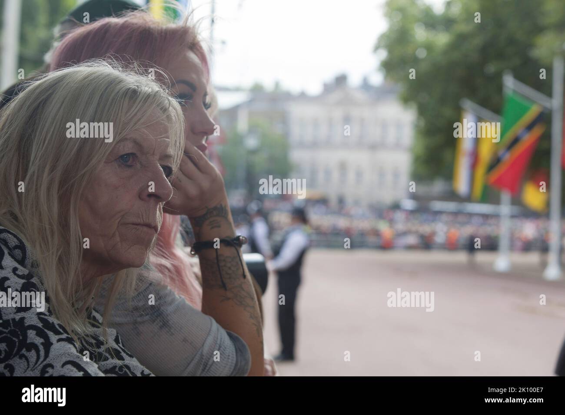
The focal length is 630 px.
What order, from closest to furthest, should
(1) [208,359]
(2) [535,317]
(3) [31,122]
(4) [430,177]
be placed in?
(3) [31,122] → (1) [208,359] → (2) [535,317] → (4) [430,177]

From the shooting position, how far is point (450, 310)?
38.3ft

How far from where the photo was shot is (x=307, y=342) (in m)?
8.28

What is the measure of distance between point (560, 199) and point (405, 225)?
15.3 metres

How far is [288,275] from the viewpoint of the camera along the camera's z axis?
724 cm

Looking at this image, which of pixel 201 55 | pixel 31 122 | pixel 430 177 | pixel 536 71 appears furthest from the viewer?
pixel 430 177

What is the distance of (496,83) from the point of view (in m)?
20.2

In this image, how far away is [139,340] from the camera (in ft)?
3.77

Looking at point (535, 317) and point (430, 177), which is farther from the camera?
point (430, 177)

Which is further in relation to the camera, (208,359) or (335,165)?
(335,165)

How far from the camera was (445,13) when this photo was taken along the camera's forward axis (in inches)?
907

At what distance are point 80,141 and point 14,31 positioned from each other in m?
10.2

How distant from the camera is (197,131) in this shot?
52.1 inches

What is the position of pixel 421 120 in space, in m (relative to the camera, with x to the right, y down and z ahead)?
(5.08, -3.21, 23.12)

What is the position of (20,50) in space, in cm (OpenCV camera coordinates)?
(-851, -510, 2048)

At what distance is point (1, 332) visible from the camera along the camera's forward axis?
777 mm

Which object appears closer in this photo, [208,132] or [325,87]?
[208,132]

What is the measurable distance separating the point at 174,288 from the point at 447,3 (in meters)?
23.5

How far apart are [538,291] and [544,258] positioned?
37.8ft

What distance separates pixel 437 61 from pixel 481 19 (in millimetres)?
1959

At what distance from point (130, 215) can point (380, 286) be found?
15299 mm

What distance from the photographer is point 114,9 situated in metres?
1.61
